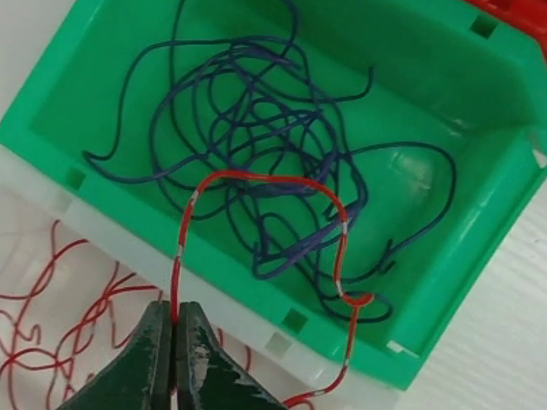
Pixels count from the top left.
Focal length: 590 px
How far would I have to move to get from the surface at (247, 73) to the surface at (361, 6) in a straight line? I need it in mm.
67

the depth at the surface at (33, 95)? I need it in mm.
197

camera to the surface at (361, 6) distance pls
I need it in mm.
214

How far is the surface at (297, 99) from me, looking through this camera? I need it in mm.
269

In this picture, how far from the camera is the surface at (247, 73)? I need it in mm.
266

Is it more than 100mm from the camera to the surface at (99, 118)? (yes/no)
yes

